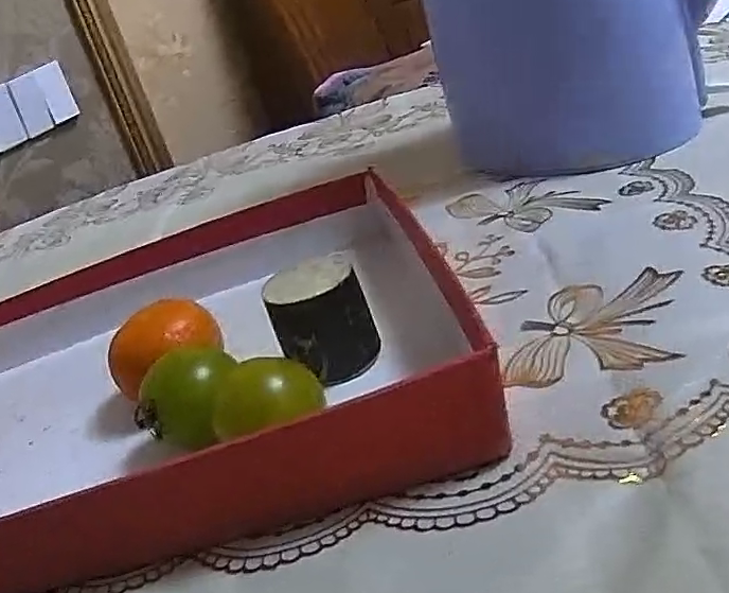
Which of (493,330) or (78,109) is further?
(78,109)

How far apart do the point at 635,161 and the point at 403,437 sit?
262mm

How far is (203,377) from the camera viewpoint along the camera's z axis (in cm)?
24.2

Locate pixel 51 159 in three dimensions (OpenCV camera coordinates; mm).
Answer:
(-441, -207, 1062)

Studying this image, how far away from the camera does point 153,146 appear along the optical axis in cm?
116.8

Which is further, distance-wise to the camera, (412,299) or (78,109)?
(78,109)

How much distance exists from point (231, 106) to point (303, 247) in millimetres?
996

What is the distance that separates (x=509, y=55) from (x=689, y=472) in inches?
10.70

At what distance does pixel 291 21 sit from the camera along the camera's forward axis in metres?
1.225

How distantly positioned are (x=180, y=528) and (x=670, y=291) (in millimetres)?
181

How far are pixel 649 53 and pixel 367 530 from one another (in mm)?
306

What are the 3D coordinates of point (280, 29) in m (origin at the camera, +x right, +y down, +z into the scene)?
(-0.129, -0.441, 1.240)

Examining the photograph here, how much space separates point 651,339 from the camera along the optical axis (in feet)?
0.793

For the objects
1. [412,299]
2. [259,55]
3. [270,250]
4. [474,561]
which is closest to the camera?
[474,561]

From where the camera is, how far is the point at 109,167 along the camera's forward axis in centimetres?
112.8

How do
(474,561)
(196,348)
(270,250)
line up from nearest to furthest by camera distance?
1. (474,561)
2. (196,348)
3. (270,250)

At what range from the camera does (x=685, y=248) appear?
0.290 m

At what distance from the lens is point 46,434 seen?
0.300 metres

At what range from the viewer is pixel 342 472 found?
0.666 ft

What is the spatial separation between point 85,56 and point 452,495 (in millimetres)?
1062

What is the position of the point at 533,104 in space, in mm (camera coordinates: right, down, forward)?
(89, -102, 400)

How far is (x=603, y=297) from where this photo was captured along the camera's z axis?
275 millimetres

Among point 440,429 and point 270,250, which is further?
point 270,250
